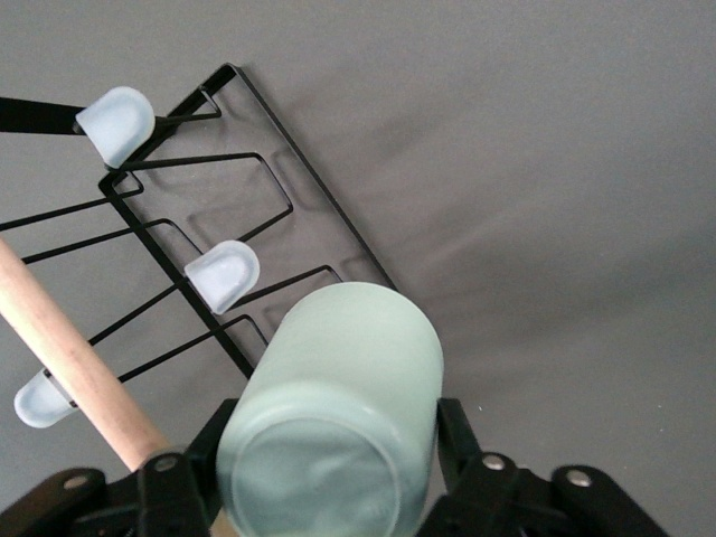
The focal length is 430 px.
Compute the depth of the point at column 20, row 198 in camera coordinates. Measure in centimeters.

32.4 cm

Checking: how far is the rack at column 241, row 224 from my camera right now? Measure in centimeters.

30.7 cm

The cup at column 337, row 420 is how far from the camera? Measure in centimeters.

11.2 cm

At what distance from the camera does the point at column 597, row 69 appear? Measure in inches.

10.1 in

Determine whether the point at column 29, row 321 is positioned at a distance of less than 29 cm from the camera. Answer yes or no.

yes

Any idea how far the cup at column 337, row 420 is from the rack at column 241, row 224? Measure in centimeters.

22.2 cm

